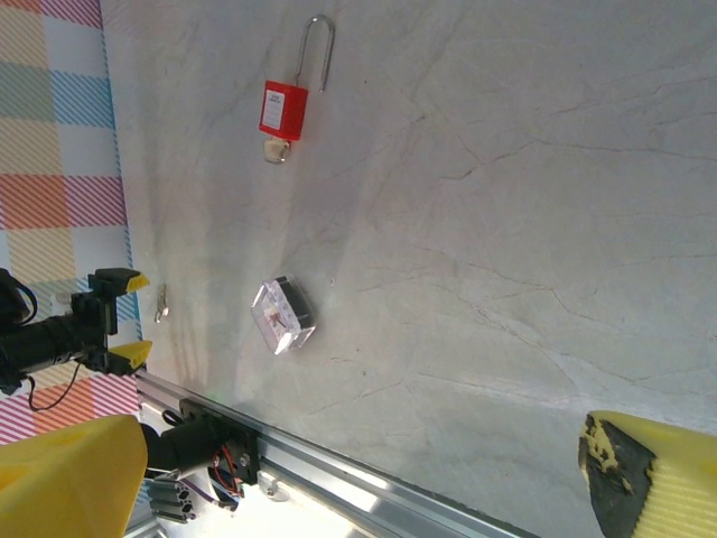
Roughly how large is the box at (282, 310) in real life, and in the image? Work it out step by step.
Real size ~ 6.8 cm
Edges: (268, 281), (300, 345)
Size in the image = sqrt((300 - 268)**2 + (345 - 281)**2) = 72 px
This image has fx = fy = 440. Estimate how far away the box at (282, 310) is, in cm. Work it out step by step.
Depth = focal length * real size / size in the image = 440 * 6.8 / 72 = 41.6 cm
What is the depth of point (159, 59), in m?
0.59
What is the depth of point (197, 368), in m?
0.61
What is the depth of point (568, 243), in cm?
24.5
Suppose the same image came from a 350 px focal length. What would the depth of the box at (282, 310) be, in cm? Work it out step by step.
Depth = focal length * real size / size in the image = 350 * 6.8 / 72 = 33.1 cm
